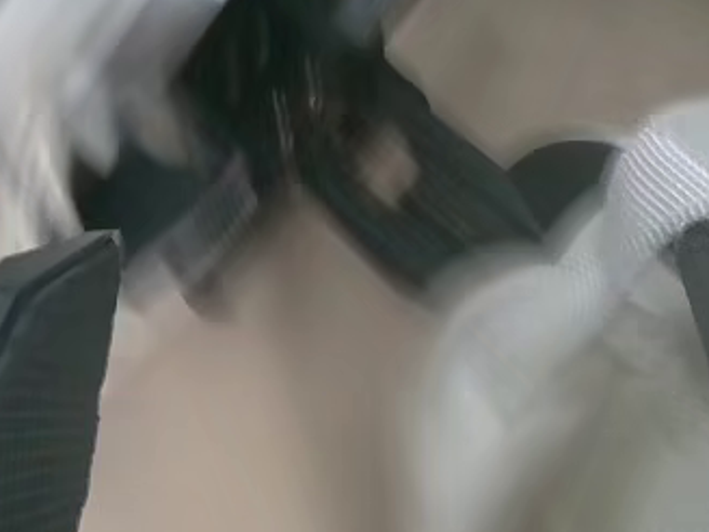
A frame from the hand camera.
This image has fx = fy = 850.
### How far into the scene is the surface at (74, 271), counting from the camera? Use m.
0.083

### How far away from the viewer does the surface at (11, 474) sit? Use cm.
6.8

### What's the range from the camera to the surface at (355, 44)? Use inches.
7.1

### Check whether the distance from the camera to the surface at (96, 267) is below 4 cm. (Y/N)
N

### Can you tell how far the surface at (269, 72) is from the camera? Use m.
0.185

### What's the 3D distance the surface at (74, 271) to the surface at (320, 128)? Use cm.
11.3

